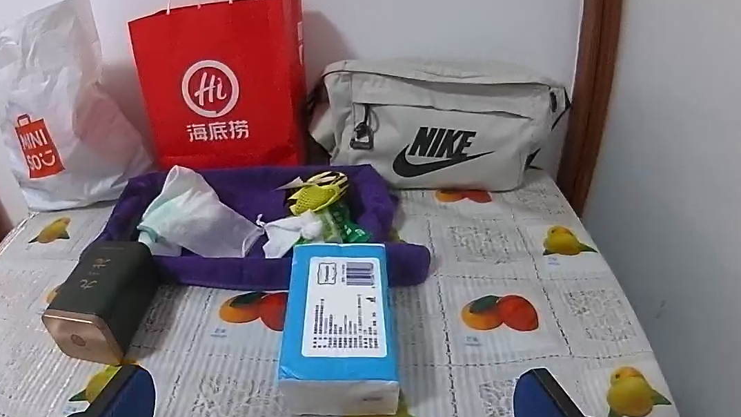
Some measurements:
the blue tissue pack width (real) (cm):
8.8
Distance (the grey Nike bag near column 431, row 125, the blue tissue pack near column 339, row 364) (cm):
37.5
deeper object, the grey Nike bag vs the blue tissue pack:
grey Nike bag
